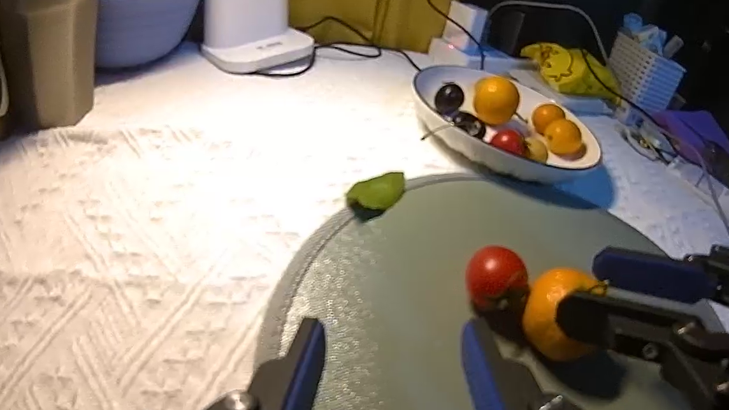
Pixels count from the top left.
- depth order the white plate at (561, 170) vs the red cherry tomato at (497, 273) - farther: The white plate.
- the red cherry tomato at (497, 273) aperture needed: 2.9 centimeters.
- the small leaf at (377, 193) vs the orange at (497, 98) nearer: The small leaf.
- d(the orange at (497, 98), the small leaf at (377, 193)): 15.3 centimeters.
